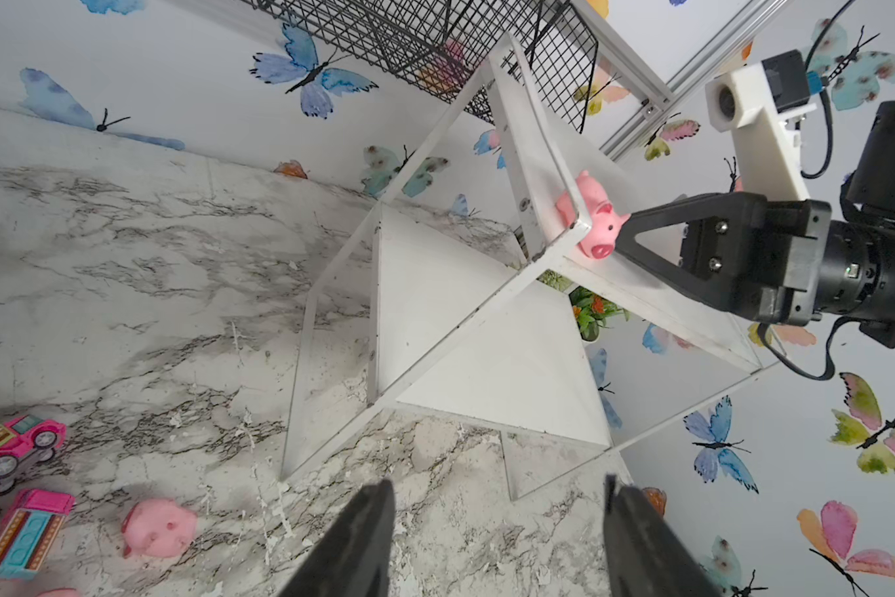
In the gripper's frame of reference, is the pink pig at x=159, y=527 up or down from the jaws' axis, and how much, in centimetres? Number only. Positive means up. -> -20.6
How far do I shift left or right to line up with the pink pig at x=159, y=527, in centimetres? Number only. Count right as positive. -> -23.1
